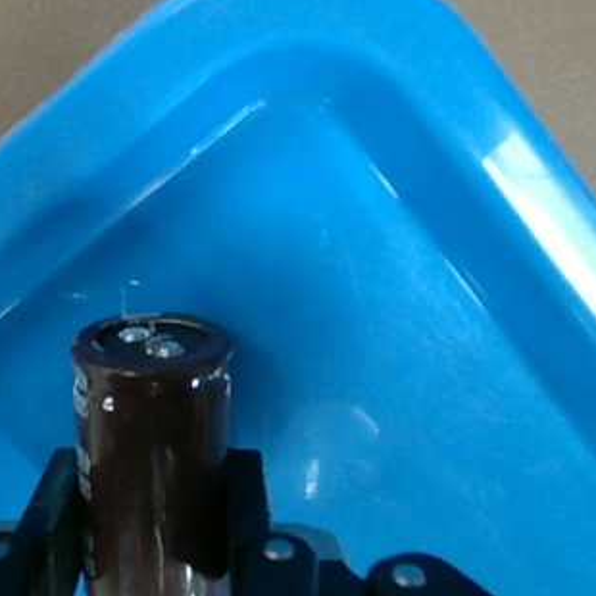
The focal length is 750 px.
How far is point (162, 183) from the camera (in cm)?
15.1
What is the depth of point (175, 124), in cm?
12.8
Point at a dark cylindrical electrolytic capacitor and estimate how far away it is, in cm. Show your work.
Location: (150, 391)
Opposite edges: (81, 489), (222, 489)
Apparent size = 222 − 81 = 141 px
True size ≈ 2.6 cm
Depth = focal length × true size ÷ apparent size = 750 × 2.6 ÷ 141 = 13.8 cm
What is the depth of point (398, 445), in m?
0.162
